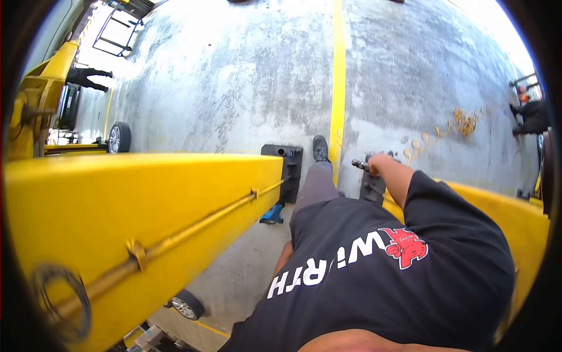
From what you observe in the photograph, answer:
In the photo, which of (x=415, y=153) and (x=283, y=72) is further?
(x=283, y=72)

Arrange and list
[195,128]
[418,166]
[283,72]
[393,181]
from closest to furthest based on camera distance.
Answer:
[393,181], [418,166], [283,72], [195,128]

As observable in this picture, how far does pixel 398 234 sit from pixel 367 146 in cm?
121.3

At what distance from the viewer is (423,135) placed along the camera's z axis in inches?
42.33

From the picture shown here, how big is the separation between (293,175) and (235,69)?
1.086 m

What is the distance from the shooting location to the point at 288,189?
1426 millimetres

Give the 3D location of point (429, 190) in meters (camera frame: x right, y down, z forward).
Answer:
(0.244, 0.029, 0.221)

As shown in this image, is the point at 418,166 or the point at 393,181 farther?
the point at 418,166

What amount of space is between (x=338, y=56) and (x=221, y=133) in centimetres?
121.4

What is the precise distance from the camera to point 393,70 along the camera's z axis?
111.6 cm

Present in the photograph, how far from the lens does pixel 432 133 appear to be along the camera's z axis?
3.561 ft

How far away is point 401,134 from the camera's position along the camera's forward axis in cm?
117.2

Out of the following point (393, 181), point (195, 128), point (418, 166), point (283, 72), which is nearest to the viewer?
point (393, 181)

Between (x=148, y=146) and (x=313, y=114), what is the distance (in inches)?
73.78

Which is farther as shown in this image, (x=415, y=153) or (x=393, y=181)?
(x=415, y=153)

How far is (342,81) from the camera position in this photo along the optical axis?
1.237 metres

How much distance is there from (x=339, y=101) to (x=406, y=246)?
131.6 cm

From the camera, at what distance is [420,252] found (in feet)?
0.472

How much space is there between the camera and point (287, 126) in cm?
139.1

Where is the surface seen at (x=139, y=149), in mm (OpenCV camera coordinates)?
(-1803, -308, 1755)

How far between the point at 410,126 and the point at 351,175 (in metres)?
0.665

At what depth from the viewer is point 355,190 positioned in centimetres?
131.1

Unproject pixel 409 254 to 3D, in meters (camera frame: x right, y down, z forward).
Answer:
(0.150, 0.095, 0.154)
